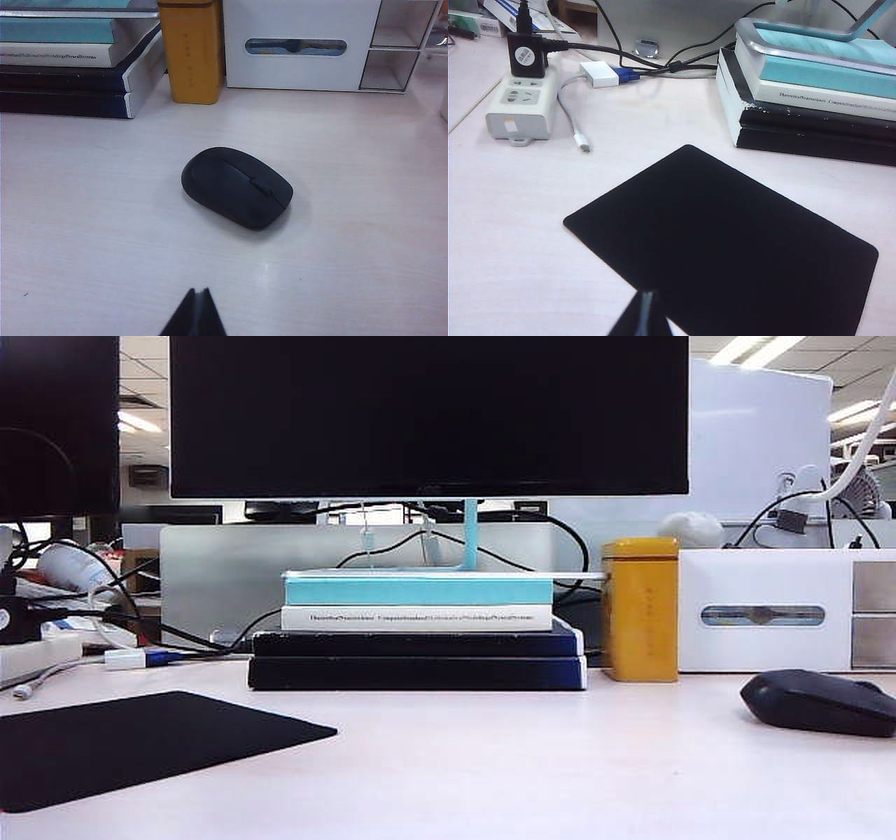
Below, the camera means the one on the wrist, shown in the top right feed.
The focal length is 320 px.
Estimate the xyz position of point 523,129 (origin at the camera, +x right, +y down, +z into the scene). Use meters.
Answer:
(-0.159, -0.040, 0.327)

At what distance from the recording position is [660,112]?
16.97 inches

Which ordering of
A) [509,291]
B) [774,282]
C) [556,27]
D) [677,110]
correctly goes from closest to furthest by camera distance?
[509,291], [774,282], [677,110], [556,27]

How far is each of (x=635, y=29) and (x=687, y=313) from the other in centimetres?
50.6

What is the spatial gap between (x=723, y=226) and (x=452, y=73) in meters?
0.411

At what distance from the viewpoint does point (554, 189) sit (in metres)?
0.289

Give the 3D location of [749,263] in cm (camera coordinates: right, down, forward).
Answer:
(5.7, 7.6, 25.6)

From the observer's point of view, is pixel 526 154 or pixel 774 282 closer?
pixel 774 282

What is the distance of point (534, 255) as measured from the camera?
234 millimetres

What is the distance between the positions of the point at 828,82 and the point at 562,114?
1.082 feet

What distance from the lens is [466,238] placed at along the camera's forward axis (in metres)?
0.237

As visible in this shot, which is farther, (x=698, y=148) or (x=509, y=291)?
(x=698, y=148)

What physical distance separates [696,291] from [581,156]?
18.4cm

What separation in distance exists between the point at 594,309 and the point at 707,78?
43.5 cm

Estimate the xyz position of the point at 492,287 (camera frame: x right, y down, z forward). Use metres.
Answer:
(-0.123, 0.079, 0.211)

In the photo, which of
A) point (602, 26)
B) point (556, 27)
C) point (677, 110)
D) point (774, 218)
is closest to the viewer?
point (774, 218)

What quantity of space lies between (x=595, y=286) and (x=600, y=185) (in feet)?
0.342

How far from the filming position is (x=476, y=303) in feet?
0.660

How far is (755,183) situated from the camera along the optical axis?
339 millimetres

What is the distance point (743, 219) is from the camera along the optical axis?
0.967ft

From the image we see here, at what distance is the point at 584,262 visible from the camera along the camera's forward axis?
0.236m

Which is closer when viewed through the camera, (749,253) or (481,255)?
(481,255)

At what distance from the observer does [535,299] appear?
210 mm
